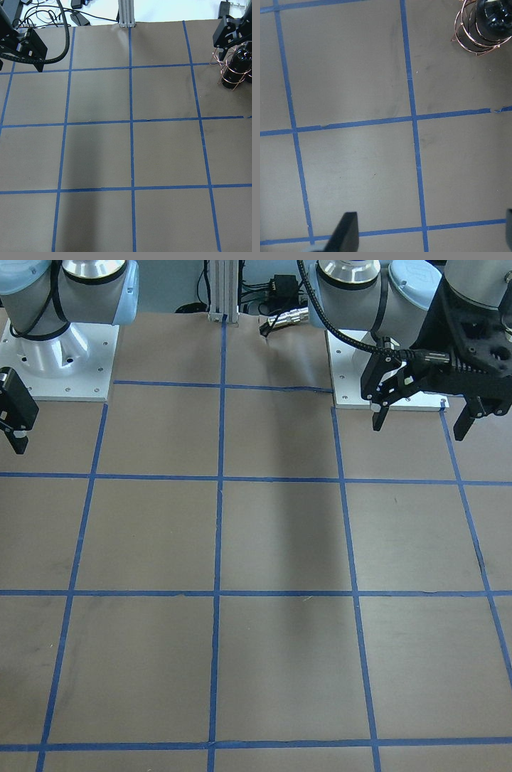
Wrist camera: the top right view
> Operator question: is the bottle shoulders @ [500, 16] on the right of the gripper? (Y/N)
Y.
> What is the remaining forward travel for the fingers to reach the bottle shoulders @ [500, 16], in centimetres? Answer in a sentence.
Looking down the gripper's axis, the fingertips are behind the bottle shoulders @ [500, 16] by 15.9 centimetres.
